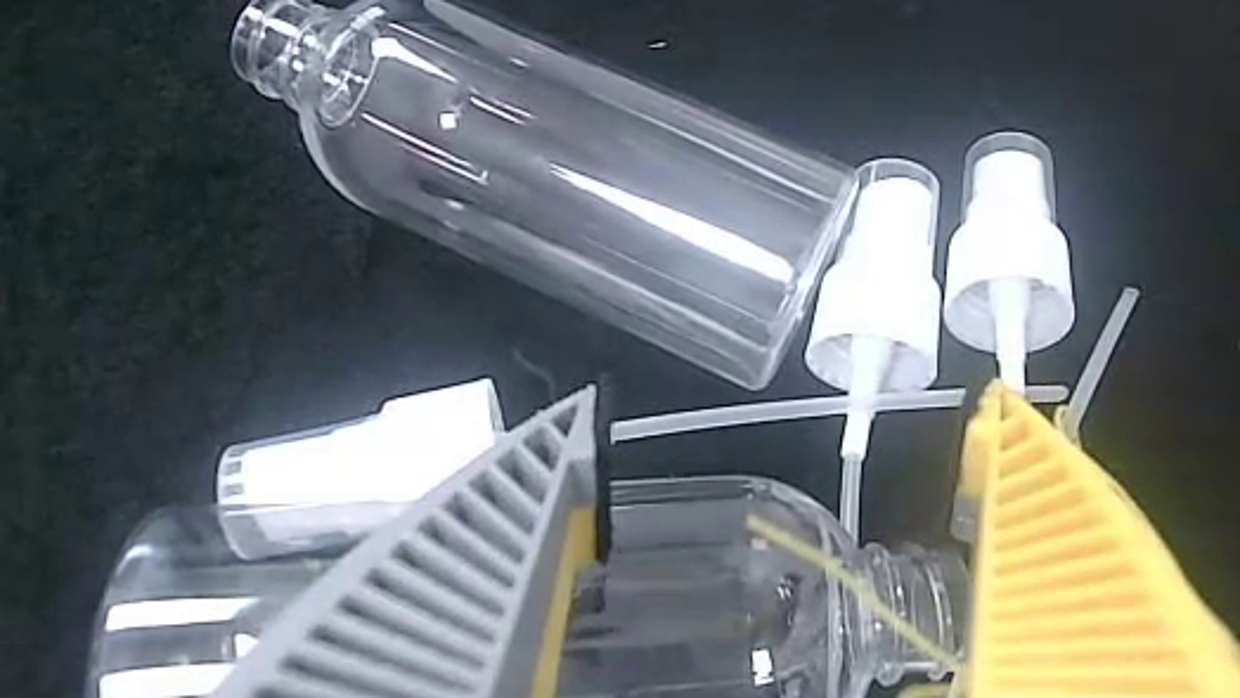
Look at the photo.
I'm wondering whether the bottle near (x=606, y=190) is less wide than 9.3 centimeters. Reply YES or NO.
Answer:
YES
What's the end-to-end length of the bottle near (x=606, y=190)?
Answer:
roughly 12.1 centimeters
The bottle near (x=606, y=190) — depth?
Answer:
roughly 19.0 centimeters
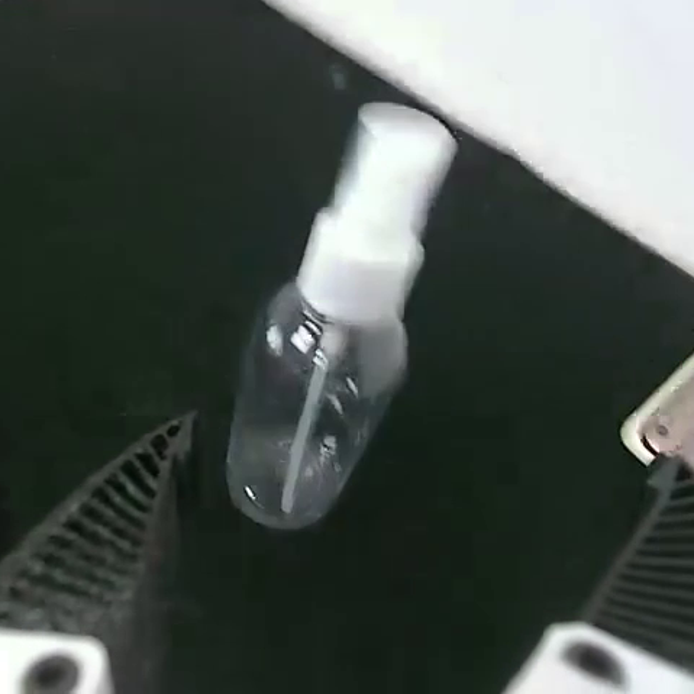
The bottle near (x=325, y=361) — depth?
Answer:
roughly 15.2 centimeters
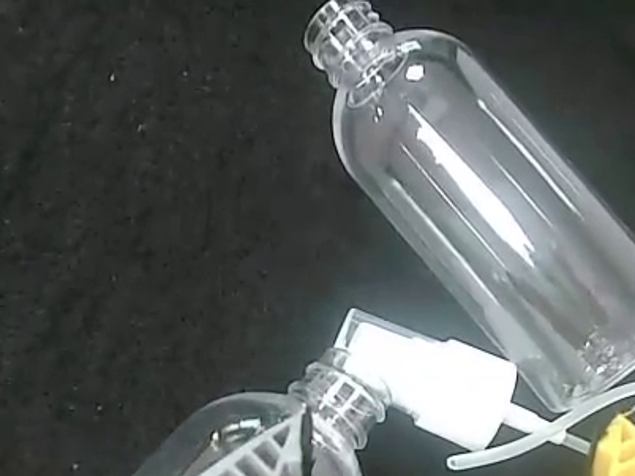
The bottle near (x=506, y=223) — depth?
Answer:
roughly 17.1 centimeters
